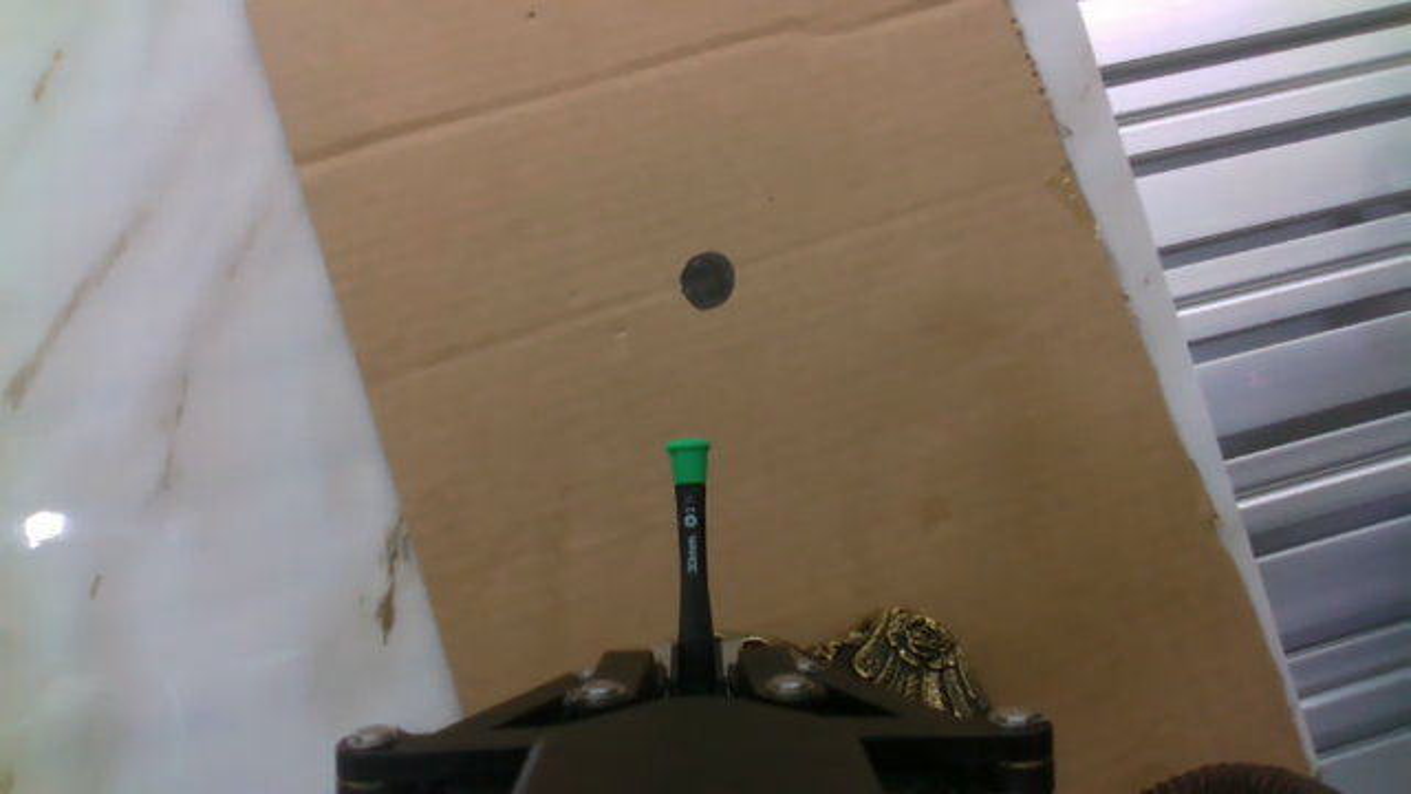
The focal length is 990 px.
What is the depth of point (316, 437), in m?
0.369
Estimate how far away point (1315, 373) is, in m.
0.409
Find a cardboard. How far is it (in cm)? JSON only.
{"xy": [545, 144], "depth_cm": 38.5}
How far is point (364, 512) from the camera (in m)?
0.367
